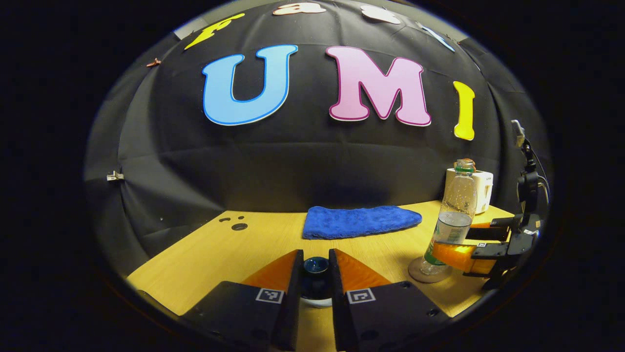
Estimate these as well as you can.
The surface at (182, 145) to the surface at (404, 205), how far?
=> About 87.4 cm, straight-line.
how far between the surface at (383, 72) and the surface at (211, 229)
=> Looks like 79.3 cm.
Guess how far the surface at (372, 77) is from the lens.
=> The depth is 34.6 cm.
Of the surface at (383, 72) and the surface at (182, 145), which has the smaller depth?
=> The surface at (383, 72) is the nearer one.
What's the camera's distance to the surface at (339, 230)?
=> Approximately 38.5 cm.
What's the 3D distance the surface at (313, 293) to the surface at (339, 230)?
=> They're about 31.0 cm apart.
